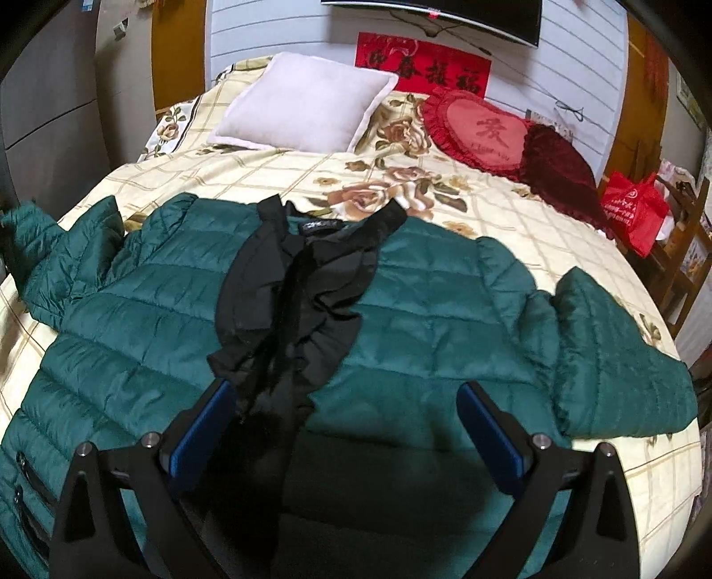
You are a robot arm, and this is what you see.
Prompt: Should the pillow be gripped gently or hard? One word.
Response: Gently

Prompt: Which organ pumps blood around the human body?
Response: The heart

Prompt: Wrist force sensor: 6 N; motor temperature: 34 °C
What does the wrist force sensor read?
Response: The wrist force sensor reads 6 N.

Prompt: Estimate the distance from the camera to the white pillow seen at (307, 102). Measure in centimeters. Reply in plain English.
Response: That's 54.0 cm.

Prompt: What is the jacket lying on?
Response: The jacket is lying on a cream bedspread with a floral pattern.

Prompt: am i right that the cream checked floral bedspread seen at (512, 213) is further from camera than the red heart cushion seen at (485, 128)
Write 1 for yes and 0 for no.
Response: 0

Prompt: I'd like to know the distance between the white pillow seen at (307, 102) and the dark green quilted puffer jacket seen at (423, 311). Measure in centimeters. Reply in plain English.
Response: Roughly 62.9 cm in a straight line.

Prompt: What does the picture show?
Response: A dark green quilted jacket is spread out on a bed with cushions behind it, and two gripper fingers are in the foreground.

